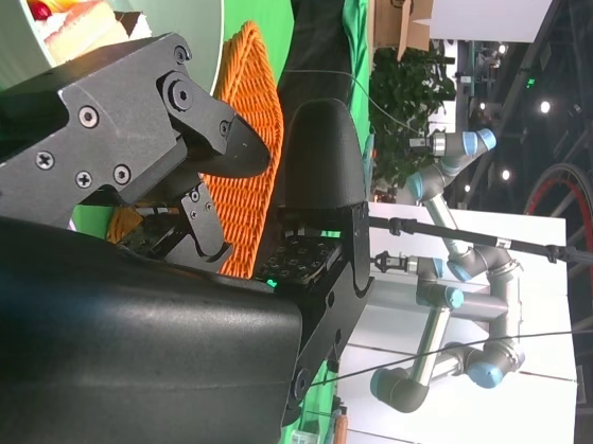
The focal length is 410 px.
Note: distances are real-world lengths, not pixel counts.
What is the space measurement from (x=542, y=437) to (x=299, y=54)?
180.8 centimetres

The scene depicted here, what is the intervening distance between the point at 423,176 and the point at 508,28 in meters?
1.468

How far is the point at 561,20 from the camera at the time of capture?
4.165 meters

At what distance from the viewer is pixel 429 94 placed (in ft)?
13.643

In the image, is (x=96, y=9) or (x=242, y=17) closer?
(x=96, y=9)

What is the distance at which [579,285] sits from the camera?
4178 millimetres

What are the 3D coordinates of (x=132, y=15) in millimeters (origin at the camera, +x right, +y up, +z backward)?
(-114, 143, -282)

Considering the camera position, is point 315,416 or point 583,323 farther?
point 583,323

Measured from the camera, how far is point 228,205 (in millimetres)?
499

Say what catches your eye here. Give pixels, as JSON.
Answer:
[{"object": "basket", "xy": [250, 117]}]

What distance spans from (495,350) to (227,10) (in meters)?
1.536

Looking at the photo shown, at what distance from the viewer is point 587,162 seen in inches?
159.39

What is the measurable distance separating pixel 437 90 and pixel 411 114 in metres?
0.362

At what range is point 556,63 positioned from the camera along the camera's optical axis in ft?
14.425

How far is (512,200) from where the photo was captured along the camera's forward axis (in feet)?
17.604

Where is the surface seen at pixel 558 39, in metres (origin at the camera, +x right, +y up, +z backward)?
(2.831, 1.974, -4.283)

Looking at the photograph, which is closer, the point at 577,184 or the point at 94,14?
the point at 94,14

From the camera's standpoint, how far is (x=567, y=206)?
14.650 ft
